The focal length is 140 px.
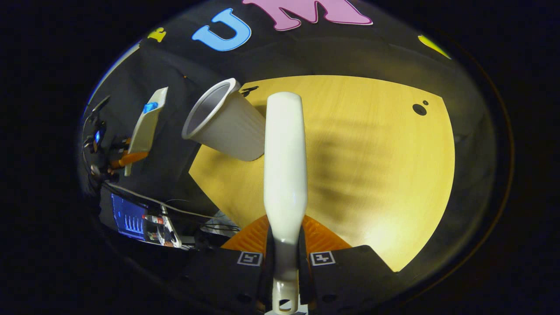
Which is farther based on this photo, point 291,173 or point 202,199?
point 202,199

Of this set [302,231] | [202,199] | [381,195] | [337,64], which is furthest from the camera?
[202,199]

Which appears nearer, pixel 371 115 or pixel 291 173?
pixel 291 173

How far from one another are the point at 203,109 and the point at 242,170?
294 millimetres

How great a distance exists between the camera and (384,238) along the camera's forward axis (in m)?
0.212

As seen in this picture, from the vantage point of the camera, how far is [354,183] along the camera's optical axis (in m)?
0.307

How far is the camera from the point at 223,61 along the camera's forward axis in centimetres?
52.8

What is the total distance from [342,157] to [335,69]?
0.436 meters

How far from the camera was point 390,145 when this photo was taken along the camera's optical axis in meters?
0.284

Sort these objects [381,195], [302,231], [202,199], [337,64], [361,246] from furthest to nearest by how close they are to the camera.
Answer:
[202,199] → [337,64] → [381,195] → [302,231] → [361,246]

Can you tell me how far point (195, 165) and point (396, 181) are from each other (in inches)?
37.54

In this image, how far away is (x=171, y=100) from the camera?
27.95 inches

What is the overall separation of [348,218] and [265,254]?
28.6 cm

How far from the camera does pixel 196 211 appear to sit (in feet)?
4.046

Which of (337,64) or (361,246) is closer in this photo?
(361,246)

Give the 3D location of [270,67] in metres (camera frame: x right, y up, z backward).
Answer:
(-0.051, 0.540, -0.558)

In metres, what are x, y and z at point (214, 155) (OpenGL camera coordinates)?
(-0.344, 0.033, -0.668)

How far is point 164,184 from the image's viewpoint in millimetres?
881

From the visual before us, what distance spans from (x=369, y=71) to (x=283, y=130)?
545 millimetres

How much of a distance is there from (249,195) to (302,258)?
0.414 metres

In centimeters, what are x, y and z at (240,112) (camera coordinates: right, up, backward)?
(-10.2, 14.1, -32.7)

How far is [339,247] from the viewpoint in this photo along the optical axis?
76mm

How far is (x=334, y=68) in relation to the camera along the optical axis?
42.9 centimetres
